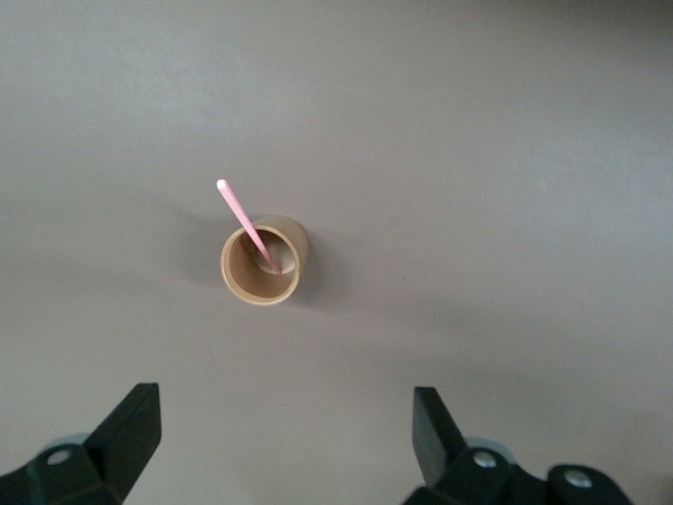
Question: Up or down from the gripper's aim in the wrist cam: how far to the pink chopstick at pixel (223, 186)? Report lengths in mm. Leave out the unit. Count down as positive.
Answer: -80

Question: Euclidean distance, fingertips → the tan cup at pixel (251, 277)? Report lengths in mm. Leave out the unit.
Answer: 344

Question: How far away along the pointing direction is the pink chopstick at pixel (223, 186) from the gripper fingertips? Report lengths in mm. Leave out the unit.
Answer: 199

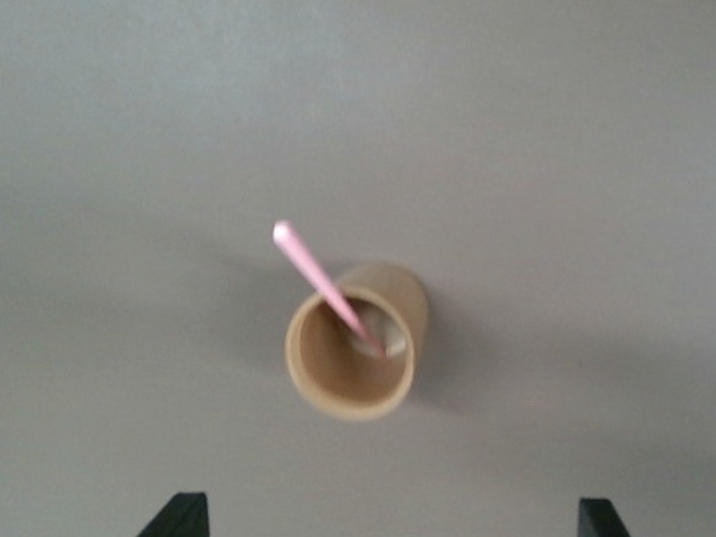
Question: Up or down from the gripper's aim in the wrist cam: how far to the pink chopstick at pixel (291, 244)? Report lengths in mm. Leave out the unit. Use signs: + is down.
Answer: -61

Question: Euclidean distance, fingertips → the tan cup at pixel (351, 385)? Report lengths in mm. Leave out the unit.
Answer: 272

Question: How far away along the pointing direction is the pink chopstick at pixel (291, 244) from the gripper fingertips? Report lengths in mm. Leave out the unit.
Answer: 166

